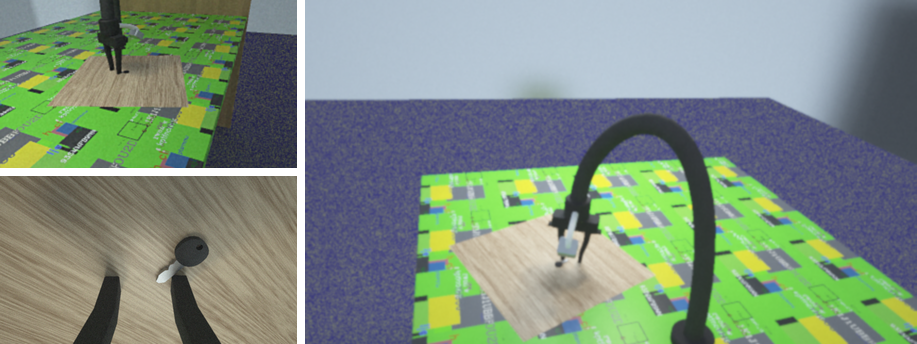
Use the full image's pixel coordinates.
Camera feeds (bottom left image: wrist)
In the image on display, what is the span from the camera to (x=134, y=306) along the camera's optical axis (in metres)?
0.148

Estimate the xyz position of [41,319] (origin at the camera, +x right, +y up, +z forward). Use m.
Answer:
(-0.081, -0.045, 0.151)

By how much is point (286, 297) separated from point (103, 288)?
137mm

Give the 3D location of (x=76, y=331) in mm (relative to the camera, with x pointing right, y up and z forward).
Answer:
(-59, -58, 163)

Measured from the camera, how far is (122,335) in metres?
0.169

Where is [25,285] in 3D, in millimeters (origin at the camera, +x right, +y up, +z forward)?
(-80, -17, 130)

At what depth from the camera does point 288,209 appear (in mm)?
108

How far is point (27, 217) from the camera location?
103mm

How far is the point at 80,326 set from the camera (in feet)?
0.523

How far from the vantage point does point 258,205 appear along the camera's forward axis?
0.348 ft

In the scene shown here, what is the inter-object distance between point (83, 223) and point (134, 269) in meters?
0.042

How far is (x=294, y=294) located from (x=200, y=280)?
7.7cm

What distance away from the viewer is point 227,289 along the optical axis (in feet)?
0.470

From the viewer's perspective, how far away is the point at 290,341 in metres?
0.191

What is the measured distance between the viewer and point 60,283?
131 millimetres
